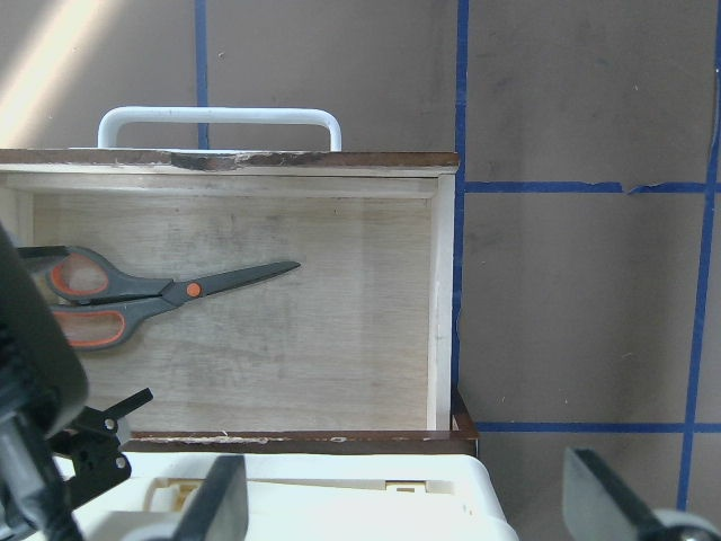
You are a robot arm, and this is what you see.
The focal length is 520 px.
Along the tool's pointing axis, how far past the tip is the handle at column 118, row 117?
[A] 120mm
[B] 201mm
B
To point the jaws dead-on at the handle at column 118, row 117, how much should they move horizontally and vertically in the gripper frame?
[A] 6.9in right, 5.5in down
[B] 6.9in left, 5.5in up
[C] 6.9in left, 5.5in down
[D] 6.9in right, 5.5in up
B
